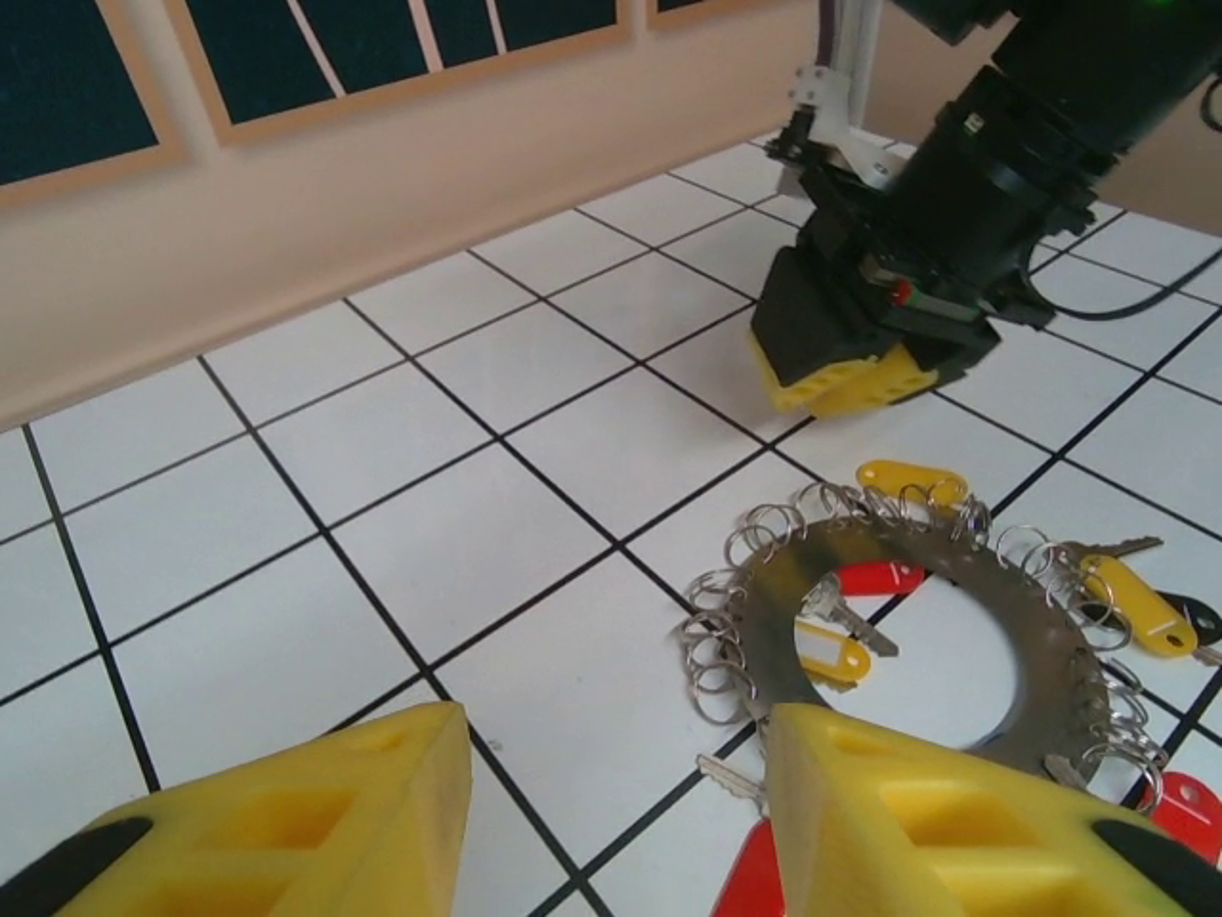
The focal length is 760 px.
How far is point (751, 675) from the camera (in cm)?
28.9
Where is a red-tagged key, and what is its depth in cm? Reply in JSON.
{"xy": [881, 577], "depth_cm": 32.0}
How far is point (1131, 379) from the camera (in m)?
0.41
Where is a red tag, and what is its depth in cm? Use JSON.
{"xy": [1190, 810], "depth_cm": 24.2}
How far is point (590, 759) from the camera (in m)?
0.27
